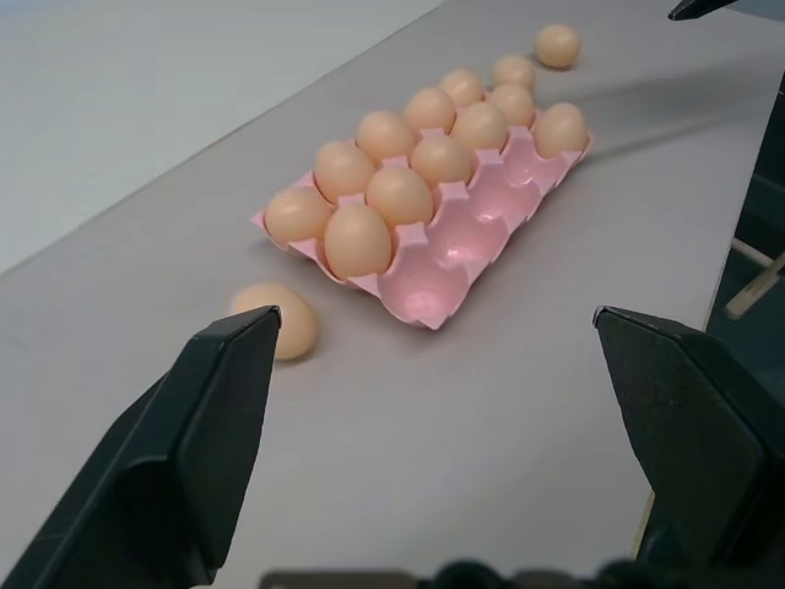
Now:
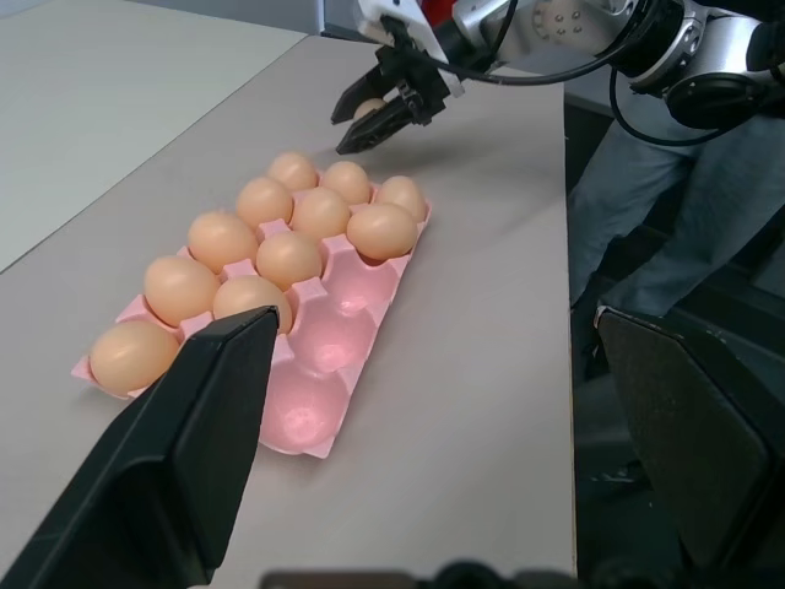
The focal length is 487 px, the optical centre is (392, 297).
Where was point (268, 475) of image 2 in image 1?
[384, 338]
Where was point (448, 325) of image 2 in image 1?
[581, 253]
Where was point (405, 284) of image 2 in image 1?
[550, 206]
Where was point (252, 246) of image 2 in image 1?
[409, 145]
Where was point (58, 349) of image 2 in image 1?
[242, 208]
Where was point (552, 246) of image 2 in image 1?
[722, 199]
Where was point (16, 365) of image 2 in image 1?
[212, 214]
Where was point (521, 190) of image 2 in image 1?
[703, 139]
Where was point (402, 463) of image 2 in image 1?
[505, 358]
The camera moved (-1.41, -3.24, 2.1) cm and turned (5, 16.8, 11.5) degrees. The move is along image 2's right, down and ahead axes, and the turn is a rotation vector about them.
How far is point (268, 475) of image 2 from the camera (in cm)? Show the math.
Same point in image 1: (384, 338)
Lens distortion: small
Without the rotation = (384, 338) rotated by (-5, -16.8, -11.5) degrees = (250, 400)
Parallax in y = 400 - 475 = -75 px
Pixels from centre = 400 - 297 = 103 px
Depth = (focal length · move down - pixels from centre · move ahead) / parallax = (487 · (-3.24) - 103 · 2.1) / (-75) = (-1577.88 - 216.3) / (-75) = -1794.18 / (-75) = 23.9 cm
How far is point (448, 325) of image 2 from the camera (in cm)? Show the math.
Same point in image 1: (581, 253)
Lens distortion: small
Without the rotation = (581, 253) rotated by (-5, -16.8, -11.5) degrees = (422, 277)
Parallax in y = 277 - 325 = -48 px
Pixels from centre = 277 - 297 = -20 px
Depth = (focal length · move down - pixels from centre · move ahead) / parallax = (487 · (-3.24) - (-20) · 2.1) / (-48) = (-1577.88 - (-42)) / (-48) = -1535.88 / (-48) = 32.0 cm
